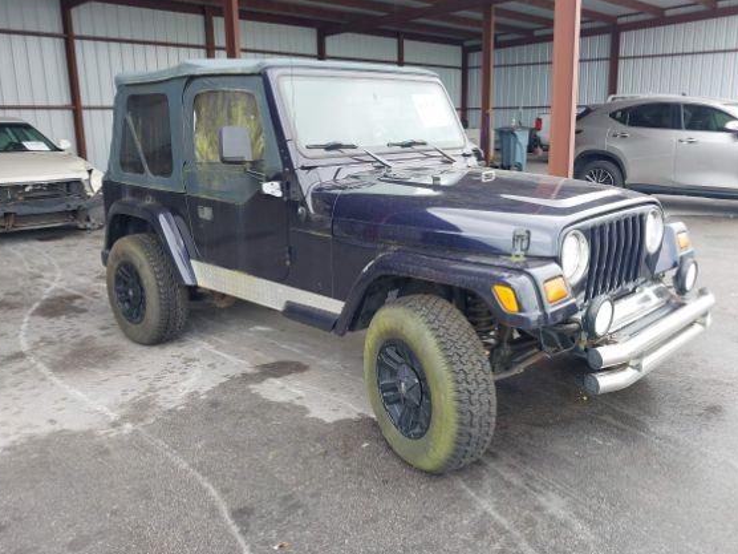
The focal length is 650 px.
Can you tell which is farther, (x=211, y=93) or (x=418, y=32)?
(x=418, y=32)

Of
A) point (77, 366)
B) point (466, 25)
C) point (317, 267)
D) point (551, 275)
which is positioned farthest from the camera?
point (466, 25)

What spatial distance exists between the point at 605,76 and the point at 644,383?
18781 mm

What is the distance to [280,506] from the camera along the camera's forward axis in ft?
8.95

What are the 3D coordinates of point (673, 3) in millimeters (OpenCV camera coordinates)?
(8149, -7315, 17020)

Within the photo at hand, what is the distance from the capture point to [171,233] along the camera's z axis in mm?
4319

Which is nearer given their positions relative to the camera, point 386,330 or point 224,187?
point 386,330

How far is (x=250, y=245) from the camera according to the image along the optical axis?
381 cm

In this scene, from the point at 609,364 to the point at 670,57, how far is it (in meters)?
19.1

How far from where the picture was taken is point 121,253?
181 inches

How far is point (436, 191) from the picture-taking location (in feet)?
10.4

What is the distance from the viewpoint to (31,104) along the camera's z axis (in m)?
13.5

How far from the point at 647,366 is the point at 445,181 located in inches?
53.0

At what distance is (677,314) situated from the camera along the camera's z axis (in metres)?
3.11

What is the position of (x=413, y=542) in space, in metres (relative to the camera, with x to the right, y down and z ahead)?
(0.17, 1.01, 2.47)

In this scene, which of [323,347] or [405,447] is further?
[323,347]

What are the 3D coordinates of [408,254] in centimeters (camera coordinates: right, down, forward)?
(18, -10, 290)

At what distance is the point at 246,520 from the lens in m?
2.65

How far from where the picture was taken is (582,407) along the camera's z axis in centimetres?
358

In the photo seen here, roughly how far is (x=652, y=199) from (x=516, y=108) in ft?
67.4

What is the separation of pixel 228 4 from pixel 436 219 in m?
8.53

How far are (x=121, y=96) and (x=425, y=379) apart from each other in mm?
3254

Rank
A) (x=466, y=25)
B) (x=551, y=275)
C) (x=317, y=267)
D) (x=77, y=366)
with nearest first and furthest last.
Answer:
(x=551, y=275), (x=317, y=267), (x=77, y=366), (x=466, y=25)
